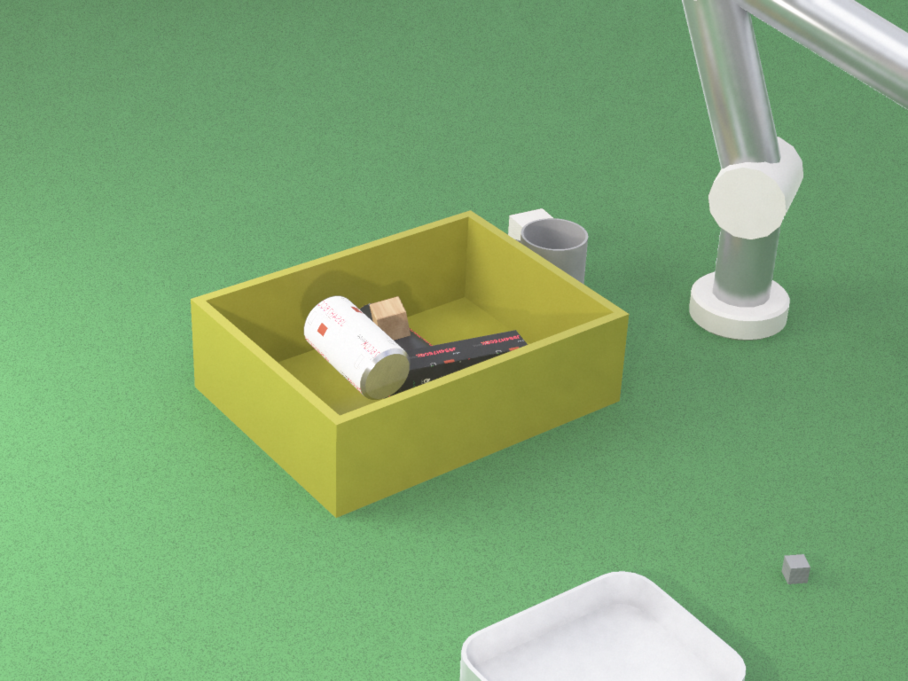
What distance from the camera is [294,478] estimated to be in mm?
1885

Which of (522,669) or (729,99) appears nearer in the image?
(522,669)

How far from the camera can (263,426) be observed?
1.91 metres

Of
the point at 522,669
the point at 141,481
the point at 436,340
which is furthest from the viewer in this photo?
the point at 436,340

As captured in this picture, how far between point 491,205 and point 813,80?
73.0 cm

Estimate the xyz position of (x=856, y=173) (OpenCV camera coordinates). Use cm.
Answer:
(60.0, -24.9, 258.2)

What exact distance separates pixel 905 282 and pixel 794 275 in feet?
0.48

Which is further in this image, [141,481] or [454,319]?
[454,319]

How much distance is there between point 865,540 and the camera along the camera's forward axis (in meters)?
1.83

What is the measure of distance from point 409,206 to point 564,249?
35.9 centimetres

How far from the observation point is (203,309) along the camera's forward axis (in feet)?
6.40

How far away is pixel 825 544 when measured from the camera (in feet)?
5.99

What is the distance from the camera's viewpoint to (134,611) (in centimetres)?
169.4

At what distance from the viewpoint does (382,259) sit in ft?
6.91

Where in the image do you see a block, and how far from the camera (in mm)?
(795, 569), 1759 mm

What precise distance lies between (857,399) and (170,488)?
32.11 inches

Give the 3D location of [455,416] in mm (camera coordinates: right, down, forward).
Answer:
(1, 82, 1874)

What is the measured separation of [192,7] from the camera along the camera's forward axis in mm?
3041
